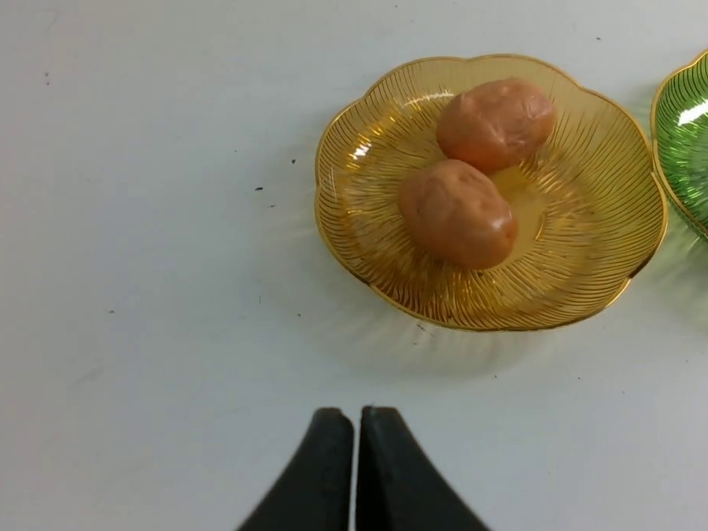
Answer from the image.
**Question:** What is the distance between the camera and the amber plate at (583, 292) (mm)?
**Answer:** The amber plate at (583, 292) appears at a camera distance of 473 mm.

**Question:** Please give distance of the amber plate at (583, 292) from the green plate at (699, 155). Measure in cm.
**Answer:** Going straight from the amber plate at (583, 292) to the green plate at (699, 155) covers 17.4 cm.

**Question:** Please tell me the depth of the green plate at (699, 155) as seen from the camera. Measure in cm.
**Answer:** In this image, the depth of the green plate at (699, 155) is roughly 54.7 cm.

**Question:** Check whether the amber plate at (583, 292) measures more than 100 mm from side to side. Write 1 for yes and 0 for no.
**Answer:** 1

